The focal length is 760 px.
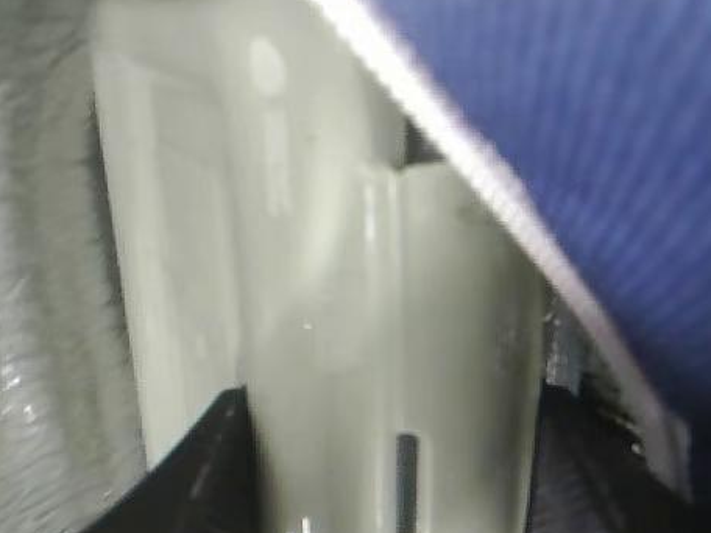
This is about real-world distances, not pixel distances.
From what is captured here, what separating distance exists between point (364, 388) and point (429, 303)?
1.4 cm

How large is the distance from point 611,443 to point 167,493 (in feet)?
0.176

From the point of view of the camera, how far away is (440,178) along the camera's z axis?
8.1cm

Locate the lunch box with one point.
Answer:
(348, 399)

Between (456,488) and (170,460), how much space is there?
0.035m

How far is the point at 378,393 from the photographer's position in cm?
9.1

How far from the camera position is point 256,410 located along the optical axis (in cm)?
10.7

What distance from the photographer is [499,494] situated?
0.097 metres

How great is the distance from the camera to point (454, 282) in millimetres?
86

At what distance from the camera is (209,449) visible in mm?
96

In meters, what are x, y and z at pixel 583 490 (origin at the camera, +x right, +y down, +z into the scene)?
(0.026, 0.025, 0.085)

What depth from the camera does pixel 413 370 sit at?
0.294ft

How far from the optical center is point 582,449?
9.2cm

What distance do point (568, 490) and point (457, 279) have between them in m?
0.029

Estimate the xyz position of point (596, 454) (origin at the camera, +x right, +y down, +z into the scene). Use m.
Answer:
(0.029, 0.023, 0.091)
